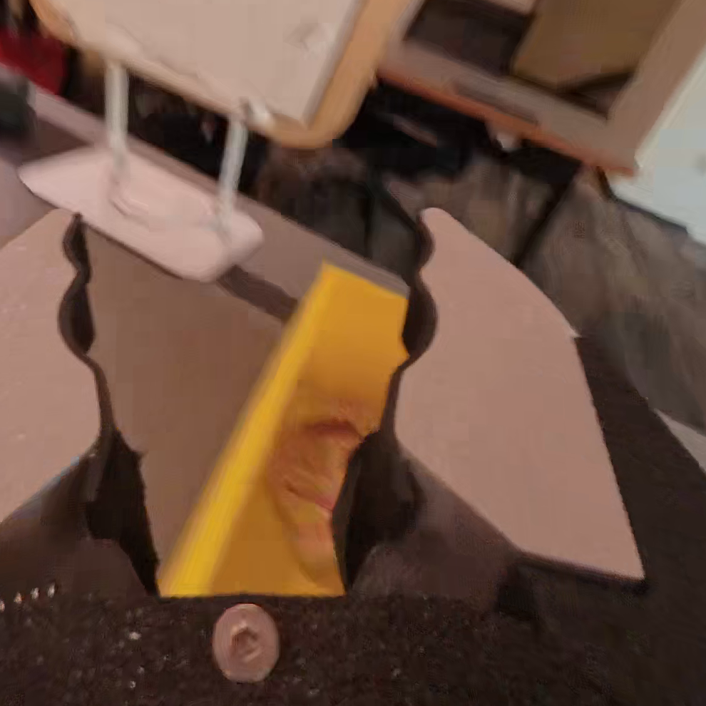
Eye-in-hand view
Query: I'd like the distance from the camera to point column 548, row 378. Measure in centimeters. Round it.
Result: 9cm
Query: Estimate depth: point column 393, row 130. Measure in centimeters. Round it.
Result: 202cm
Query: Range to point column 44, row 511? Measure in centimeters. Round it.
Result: 7cm
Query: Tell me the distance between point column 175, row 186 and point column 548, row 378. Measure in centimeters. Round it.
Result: 62cm
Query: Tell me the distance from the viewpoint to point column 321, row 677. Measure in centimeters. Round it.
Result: 5cm
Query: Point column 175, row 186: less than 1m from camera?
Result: Yes
